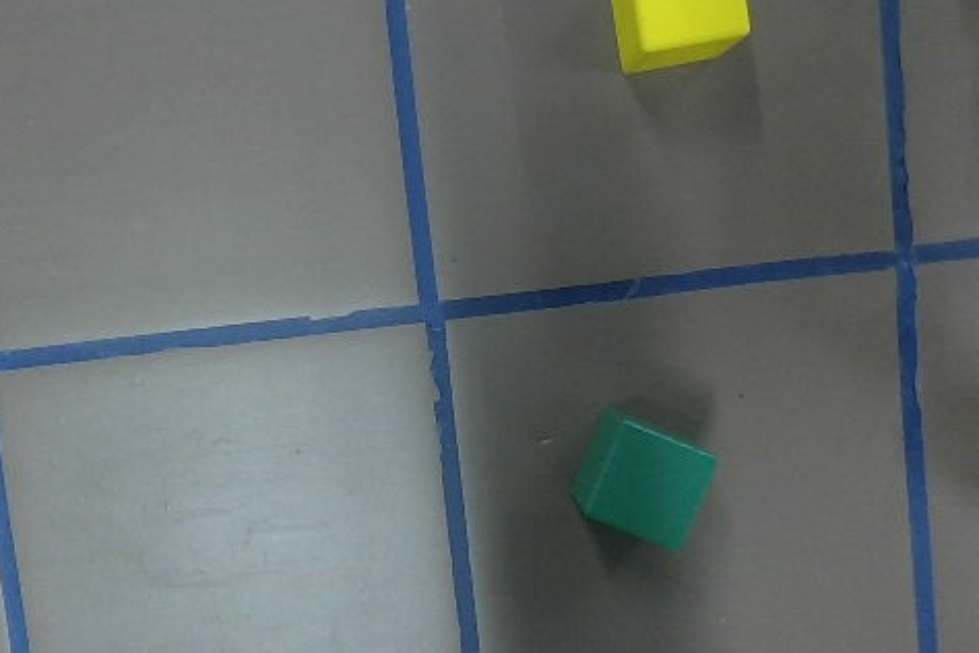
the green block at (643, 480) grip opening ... 5.9 cm
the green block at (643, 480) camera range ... 45.5 cm
